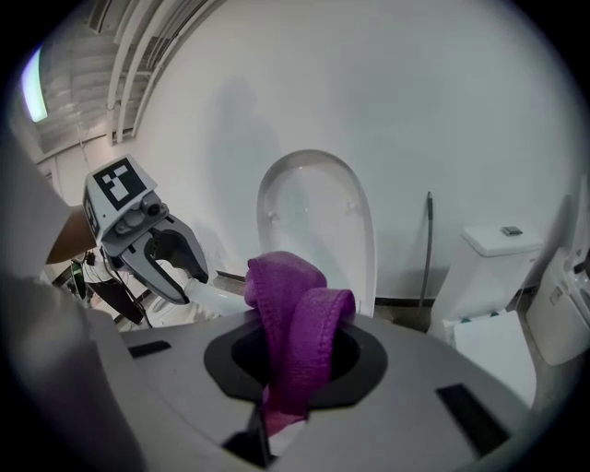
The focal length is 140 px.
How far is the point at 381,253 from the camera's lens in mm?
733

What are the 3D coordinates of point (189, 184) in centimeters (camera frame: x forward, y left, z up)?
(109.9, 104.6, 49.5)

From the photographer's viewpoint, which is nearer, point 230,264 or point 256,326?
point 256,326

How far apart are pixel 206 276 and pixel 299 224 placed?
0.34 meters

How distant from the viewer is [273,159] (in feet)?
2.36

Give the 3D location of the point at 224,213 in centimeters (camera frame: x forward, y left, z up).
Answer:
(109.6, 62.6, 19.4)

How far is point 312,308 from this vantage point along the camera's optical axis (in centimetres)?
8.3

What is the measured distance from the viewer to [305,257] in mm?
514

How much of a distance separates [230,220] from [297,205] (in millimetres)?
881

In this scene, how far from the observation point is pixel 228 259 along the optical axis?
143.3 centimetres

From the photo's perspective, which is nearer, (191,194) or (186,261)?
(186,261)

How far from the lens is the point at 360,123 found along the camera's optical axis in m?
0.48

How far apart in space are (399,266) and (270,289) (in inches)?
35.54

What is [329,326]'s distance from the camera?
0.07 m

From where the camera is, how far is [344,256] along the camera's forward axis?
452mm

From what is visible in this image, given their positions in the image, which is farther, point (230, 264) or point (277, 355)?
point (230, 264)

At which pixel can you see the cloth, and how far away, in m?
[296,323], 0.081 m

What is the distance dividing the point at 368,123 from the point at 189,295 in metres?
0.78
